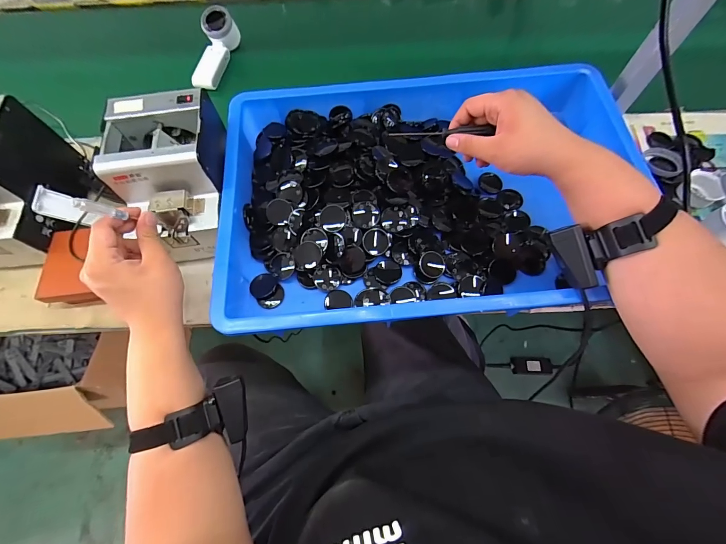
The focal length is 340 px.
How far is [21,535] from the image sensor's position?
3.145ft

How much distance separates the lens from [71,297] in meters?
0.479

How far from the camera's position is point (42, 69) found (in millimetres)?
1191

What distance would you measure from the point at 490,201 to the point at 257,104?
0.393m

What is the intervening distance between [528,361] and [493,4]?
103.7cm

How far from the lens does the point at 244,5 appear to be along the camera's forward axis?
0.785 m

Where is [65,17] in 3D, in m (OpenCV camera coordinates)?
(-0.970, -0.830, 1.116)

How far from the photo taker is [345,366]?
1.115 m

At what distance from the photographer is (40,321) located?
483 mm

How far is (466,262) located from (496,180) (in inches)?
6.25

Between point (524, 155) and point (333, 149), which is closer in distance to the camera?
point (524, 155)

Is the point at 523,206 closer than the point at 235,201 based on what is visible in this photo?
No

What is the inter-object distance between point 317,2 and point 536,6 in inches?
20.70

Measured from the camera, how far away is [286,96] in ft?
1.782

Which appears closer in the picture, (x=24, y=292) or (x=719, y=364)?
(x=719, y=364)

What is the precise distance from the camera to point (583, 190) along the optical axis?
1.145 ft

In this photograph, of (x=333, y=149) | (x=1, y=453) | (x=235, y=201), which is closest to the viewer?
(x=235, y=201)

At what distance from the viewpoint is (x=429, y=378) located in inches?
21.94

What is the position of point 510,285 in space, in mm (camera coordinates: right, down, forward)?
(202, 19, 466)

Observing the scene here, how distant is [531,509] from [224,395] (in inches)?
12.39

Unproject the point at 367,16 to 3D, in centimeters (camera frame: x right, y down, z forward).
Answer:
(1.2, -63.0, 84.3)

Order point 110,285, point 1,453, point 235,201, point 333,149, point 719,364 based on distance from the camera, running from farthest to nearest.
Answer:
point 1,453 → point 333,149 → point 235,201 → point 110,285 → point 719,364

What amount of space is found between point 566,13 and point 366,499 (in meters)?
1.140
